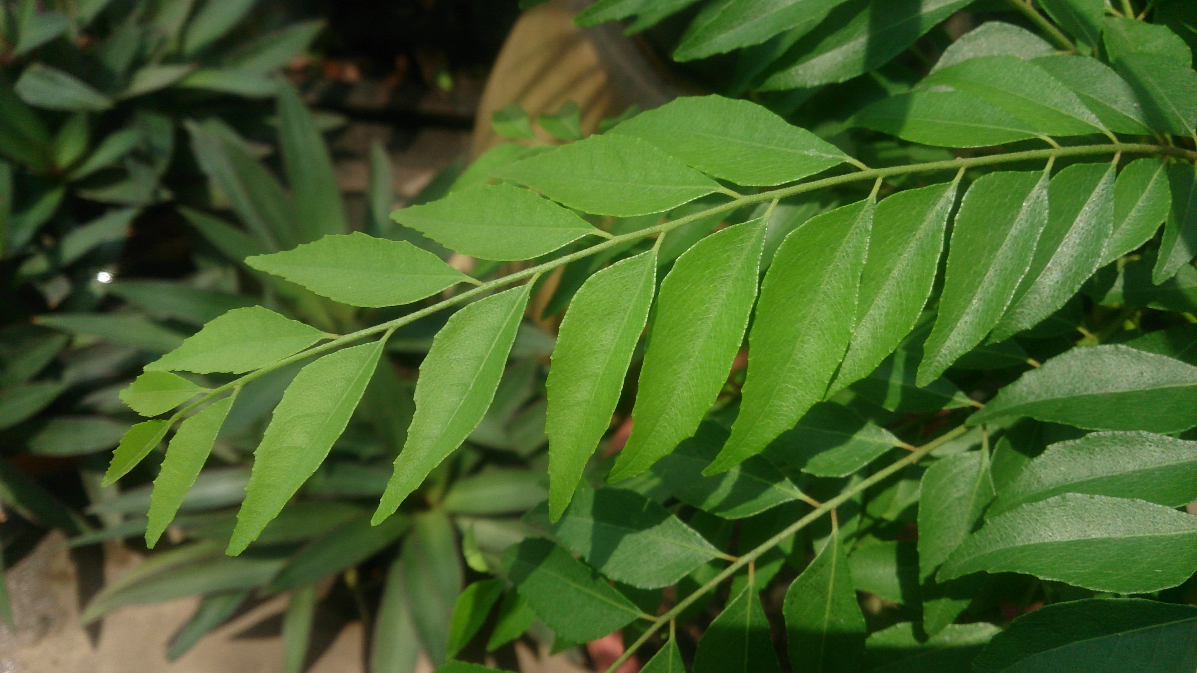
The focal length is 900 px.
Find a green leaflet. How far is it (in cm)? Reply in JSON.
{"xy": [795, 332], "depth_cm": 13.2}
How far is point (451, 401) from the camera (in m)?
0.129
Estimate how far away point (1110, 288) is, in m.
0.164
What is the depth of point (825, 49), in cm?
18.2
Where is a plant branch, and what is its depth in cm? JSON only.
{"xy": [680, 222], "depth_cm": 13.2}
